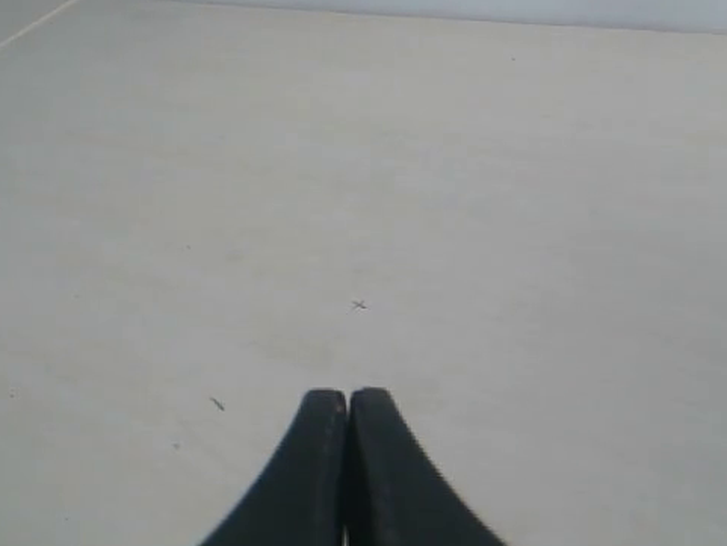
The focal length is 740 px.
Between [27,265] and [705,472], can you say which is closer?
[705,472]

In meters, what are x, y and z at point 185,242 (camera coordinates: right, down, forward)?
(-0.134, -0.023, 0.556)

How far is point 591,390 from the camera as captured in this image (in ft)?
1.31

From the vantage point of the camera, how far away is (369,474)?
0.302 feet

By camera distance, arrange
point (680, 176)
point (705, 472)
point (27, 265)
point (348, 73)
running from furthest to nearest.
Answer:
point (348, 73) > point (27, 265) > point (680, 176) > point (705, 472)

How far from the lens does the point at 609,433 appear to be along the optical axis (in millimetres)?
380

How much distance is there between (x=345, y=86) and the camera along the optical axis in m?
0.69

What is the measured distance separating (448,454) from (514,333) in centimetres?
8.7

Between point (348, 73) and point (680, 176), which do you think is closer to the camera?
point (680, 176)

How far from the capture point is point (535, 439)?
0.38 metres

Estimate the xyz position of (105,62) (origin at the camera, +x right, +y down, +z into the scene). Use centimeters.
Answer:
(-29.1, -23.6, 82.4)

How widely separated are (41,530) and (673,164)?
0.45m

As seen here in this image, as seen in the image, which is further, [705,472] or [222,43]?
[222,43]

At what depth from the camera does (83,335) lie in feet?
1.65

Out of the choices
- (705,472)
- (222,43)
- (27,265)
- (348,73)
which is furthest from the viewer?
(222,43)

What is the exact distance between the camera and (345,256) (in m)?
0.51

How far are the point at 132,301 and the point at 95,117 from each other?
0.968 ft

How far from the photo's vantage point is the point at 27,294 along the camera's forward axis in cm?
54.6

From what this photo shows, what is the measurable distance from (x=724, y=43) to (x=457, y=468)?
447mm

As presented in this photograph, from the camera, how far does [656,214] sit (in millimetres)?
486

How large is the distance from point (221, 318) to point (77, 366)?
96mm

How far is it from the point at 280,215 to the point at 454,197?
131 mm

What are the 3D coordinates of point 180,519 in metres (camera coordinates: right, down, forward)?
(-0.094, 0.126, 0.389)
